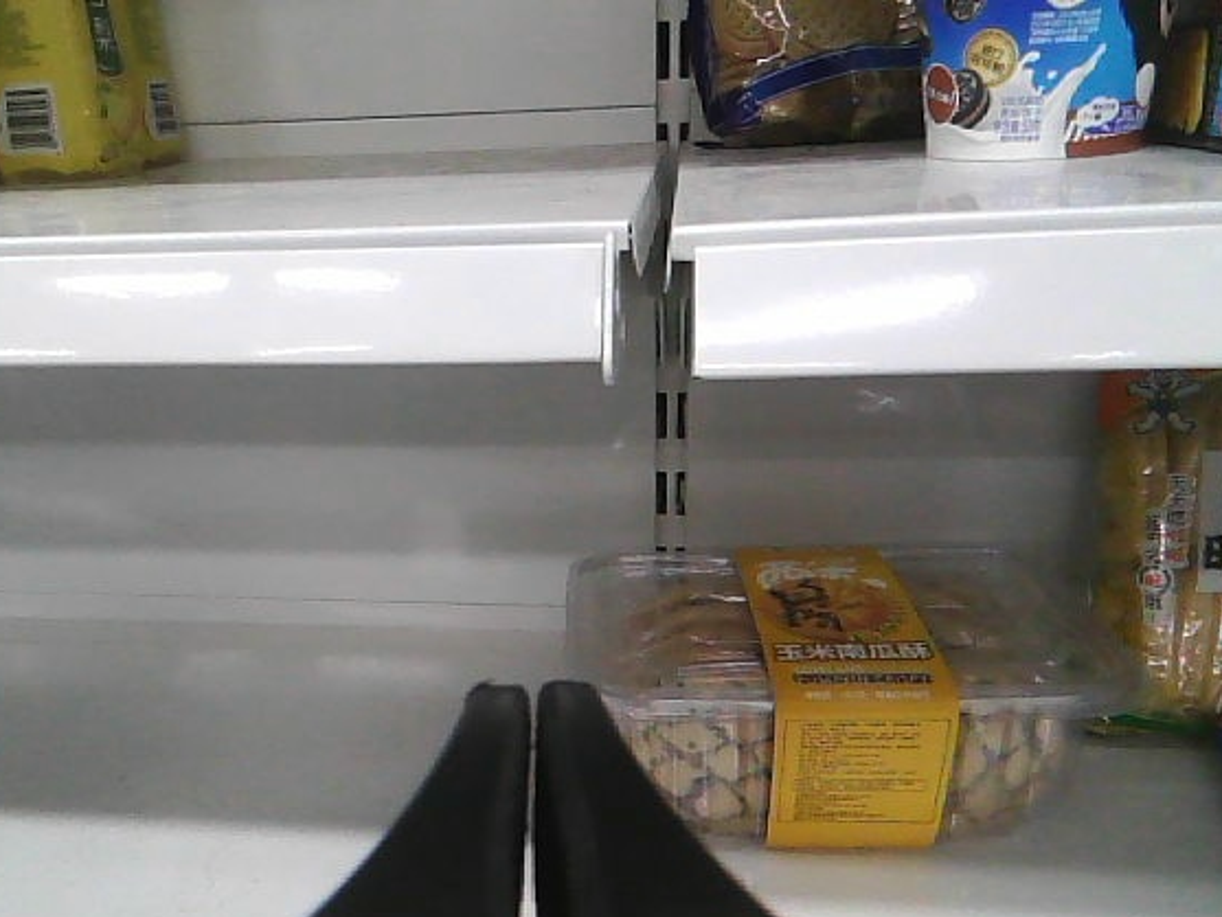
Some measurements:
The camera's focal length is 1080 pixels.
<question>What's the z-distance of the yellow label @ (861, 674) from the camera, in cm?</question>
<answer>44.7</answer>
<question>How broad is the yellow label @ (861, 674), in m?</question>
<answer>0.071</answer>
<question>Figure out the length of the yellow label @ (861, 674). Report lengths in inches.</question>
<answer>5.9</answer>
